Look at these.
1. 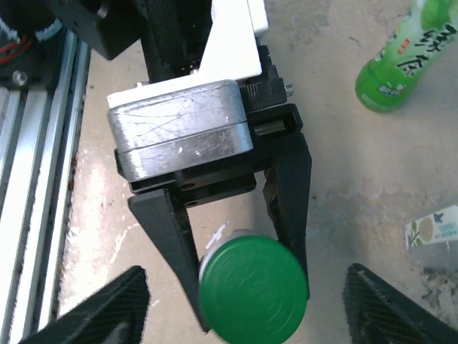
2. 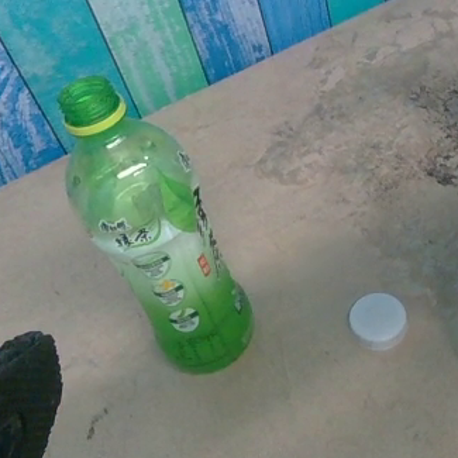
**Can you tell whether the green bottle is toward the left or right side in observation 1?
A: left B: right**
B

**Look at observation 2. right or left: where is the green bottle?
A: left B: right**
A

